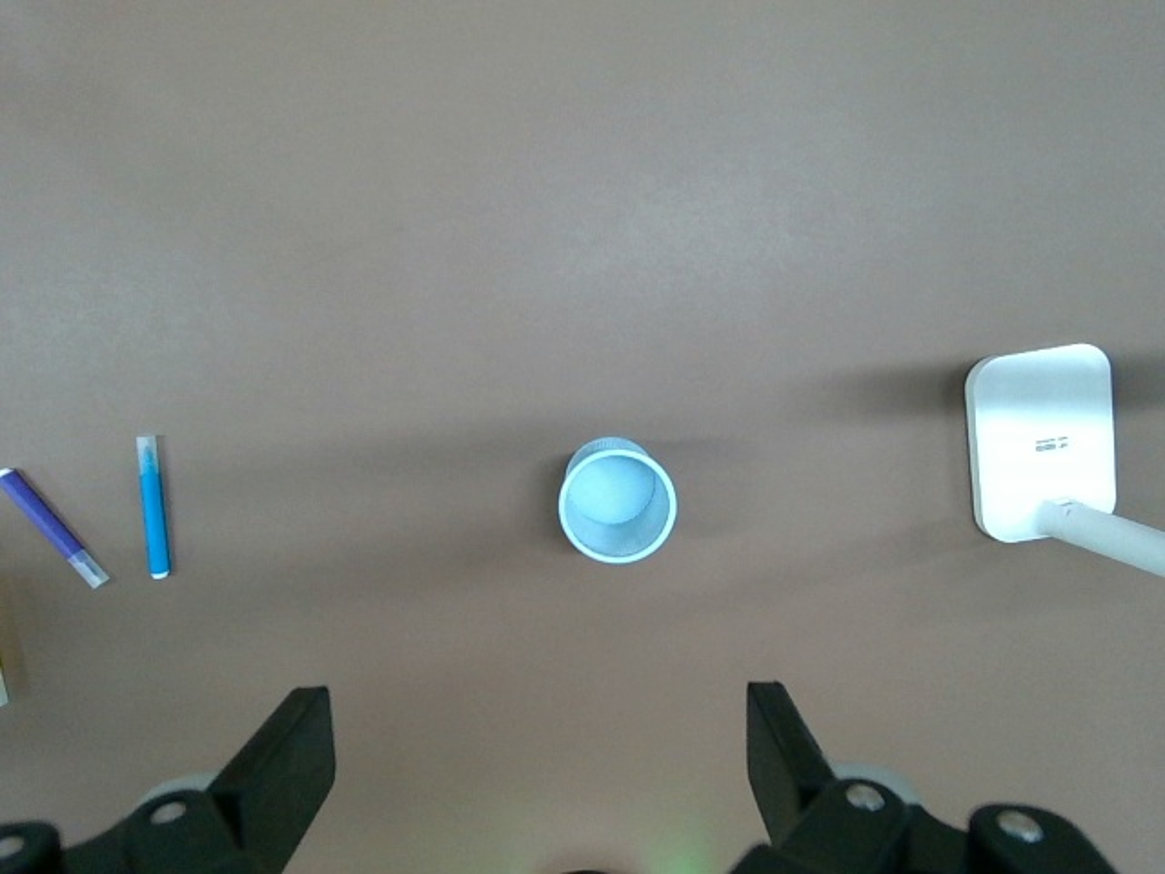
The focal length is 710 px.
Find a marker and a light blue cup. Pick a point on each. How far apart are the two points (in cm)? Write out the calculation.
Marker: pixel (148, 445), depth ≈ 62.4 cm
Light blue cup: pixel (616, 499), depth ≈ 62.0 cm
Offset in the image plane ≈ 42.0 cm
Depth offset = 62.4 - 62.0 = 0.4 cm
Distance = √(offset in the image plane² + depth offset²) = √(42.0² + 0.4²) = 42.0 cm
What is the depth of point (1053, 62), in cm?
57.0
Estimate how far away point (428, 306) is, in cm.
60.6
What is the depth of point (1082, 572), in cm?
64.2
